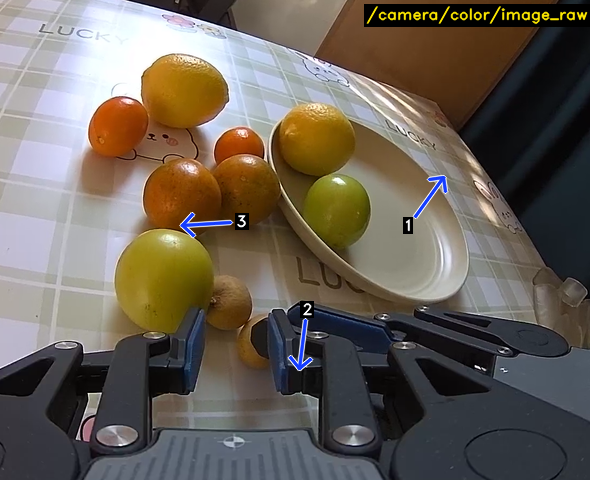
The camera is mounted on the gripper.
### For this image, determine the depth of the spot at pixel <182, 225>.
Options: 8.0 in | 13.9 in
8.0 in

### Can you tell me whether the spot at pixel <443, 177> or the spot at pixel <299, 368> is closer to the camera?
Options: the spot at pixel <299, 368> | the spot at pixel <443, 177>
the spot at pixel <299, 368>

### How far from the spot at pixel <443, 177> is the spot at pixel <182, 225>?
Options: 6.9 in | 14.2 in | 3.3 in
14.2 in

